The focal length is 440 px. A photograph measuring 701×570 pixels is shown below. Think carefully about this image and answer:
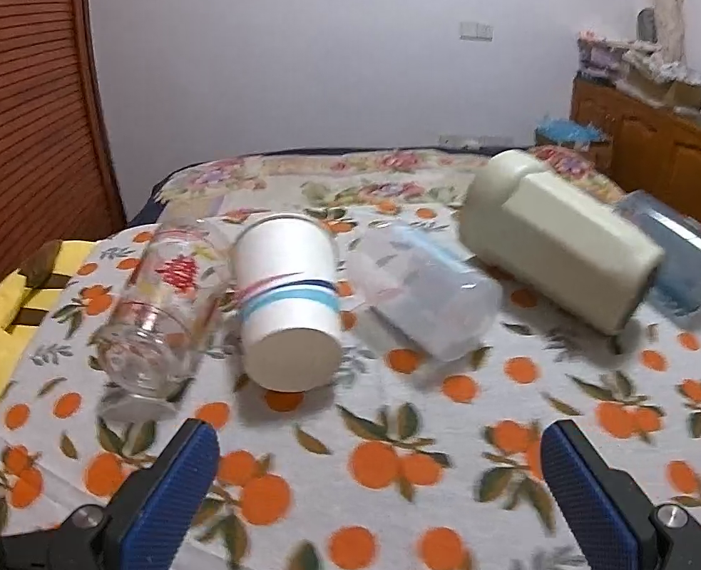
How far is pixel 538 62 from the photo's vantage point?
1.926 meters

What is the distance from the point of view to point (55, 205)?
831 millimetres

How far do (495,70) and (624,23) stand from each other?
2.887 feet

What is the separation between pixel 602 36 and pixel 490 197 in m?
2.384

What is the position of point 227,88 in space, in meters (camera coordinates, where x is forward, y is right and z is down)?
(1.908, -0.600, -0.947)

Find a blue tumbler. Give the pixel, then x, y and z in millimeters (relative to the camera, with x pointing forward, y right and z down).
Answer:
[682, 259], at (261, 248, -23)

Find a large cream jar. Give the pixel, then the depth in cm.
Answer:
[564,252], 24.8 cm

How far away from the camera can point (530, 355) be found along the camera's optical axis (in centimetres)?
24.9

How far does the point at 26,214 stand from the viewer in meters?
0.714

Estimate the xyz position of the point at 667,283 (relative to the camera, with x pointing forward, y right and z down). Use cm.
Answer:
(27.5, 24.4, -0.4)

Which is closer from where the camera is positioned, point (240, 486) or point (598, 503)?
point (598, 503)

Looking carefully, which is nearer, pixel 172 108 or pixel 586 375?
pixel 586 375

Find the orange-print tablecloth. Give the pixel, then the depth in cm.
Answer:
[386, 516], 16.9 cm

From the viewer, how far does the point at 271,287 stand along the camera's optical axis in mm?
221

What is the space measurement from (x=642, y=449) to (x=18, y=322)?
0.634m

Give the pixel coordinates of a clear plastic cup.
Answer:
[428, 298]

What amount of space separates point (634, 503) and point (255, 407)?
7.52 inches

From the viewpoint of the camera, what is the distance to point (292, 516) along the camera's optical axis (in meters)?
0.170

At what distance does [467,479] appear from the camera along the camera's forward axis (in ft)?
0.599

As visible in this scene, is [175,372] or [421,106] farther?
[421,106]

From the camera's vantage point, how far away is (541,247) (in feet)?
0.853
